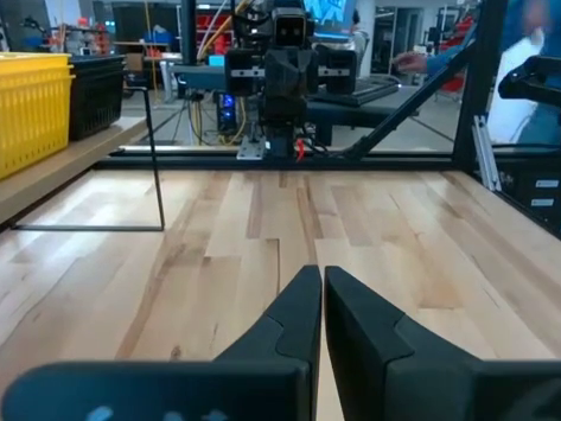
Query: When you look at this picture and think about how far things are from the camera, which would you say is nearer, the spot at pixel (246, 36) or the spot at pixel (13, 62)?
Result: The spot at pixel (13, 62).
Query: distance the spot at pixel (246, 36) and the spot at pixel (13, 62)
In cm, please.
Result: 31.7 centimetres.
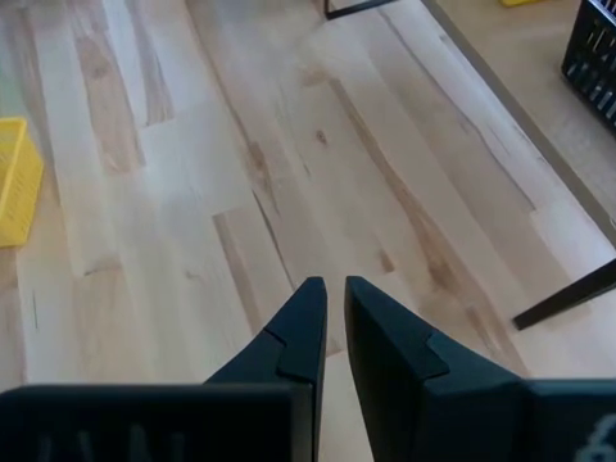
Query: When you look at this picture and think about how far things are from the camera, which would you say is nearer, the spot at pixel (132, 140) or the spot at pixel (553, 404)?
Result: The spot at pixel (553, 404).
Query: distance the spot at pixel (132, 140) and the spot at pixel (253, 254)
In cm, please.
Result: 18.6 centimetres.
